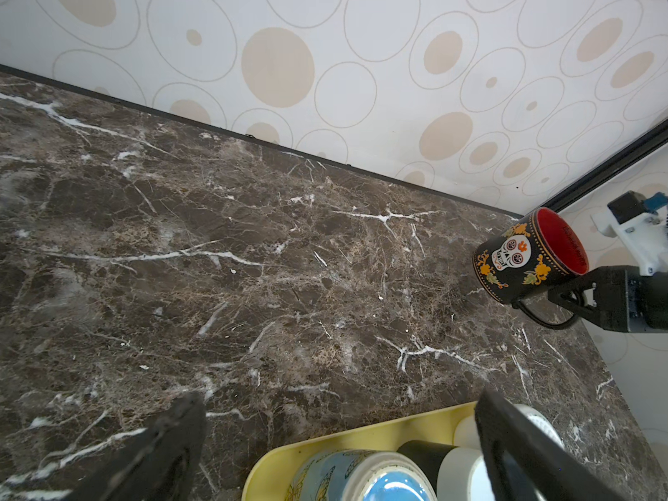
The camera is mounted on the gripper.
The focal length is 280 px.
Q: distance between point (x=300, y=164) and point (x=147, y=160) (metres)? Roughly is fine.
0.22 m
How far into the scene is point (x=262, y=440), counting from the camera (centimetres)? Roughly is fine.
27 cm
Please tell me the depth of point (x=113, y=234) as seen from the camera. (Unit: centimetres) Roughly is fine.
31 cm
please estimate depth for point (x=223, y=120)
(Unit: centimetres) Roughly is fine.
47 cm
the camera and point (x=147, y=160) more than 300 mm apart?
yes
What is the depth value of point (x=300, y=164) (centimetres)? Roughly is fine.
48 cm
